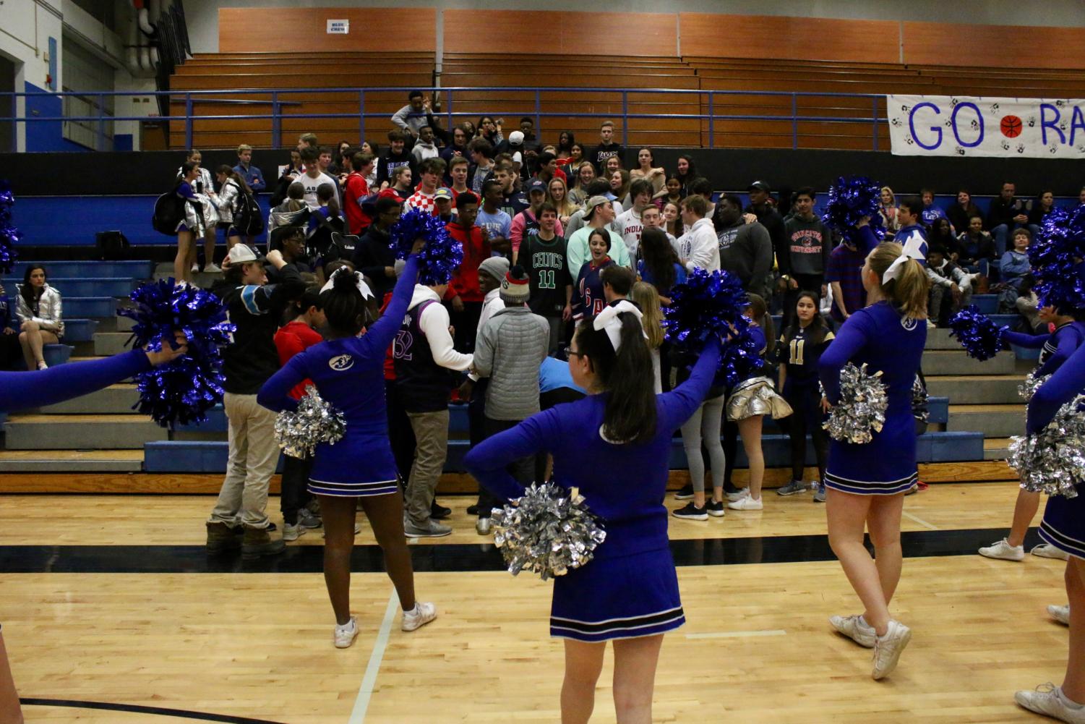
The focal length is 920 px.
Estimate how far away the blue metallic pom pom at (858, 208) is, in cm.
425.8
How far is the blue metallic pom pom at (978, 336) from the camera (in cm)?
408.2
